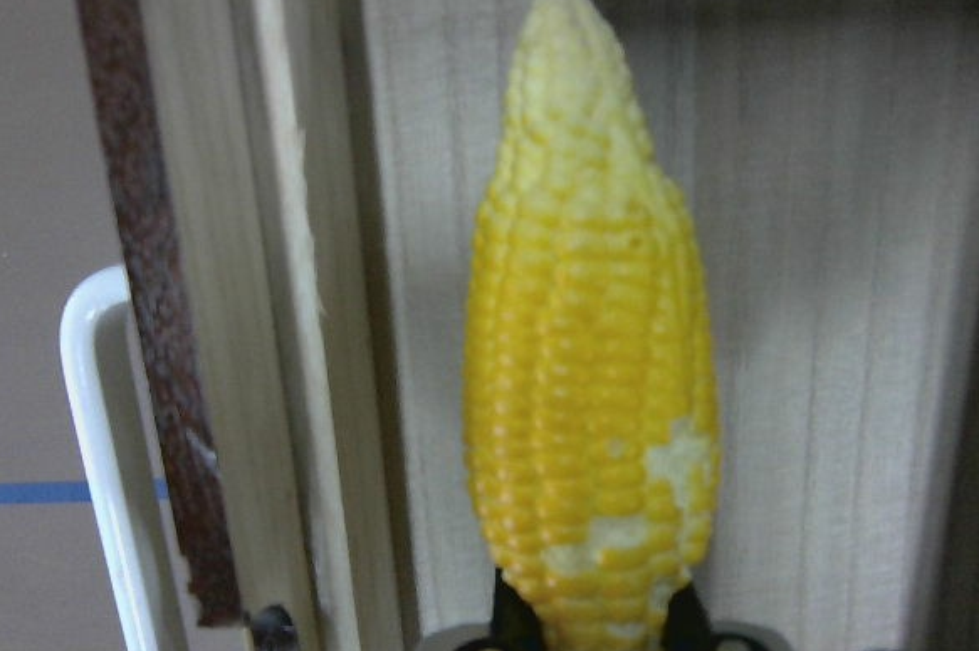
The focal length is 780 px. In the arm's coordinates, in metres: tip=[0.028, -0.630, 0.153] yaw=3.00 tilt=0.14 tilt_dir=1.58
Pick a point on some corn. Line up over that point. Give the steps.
Corn: pixel (591, 385)
Going straight down, the gripper lands at: (587, 590)
Offset right in the image ≈ -0.002 m
Offset up in the image ≈ 0.053 m
Image right, in the arm's axes = (cos(yaw), sin(yaw)) = (cos(3.00), sin(3.00)) = (-0.990, 0.141)
Image up, in the arm's axes = (-sin(yaw), cos(yaw)) = (-0.141, -0.990)
Move = offset right * image right + offset up * image up = -0.002 * (-0.990, 0.141) + 0.053 * (-0.141, -0.990) = (-0.005, -0.053) m
New position = tip + move = (0.028, -0.630) + (-0.005, -0.053) = (0.023, -0.683) m
Length of the move = sqrt((-0.005)^2 + (-0.053)^2) = 0.053 m
Lined up before the move (within 0.02 m)? 0.053 >= 0.02, so no
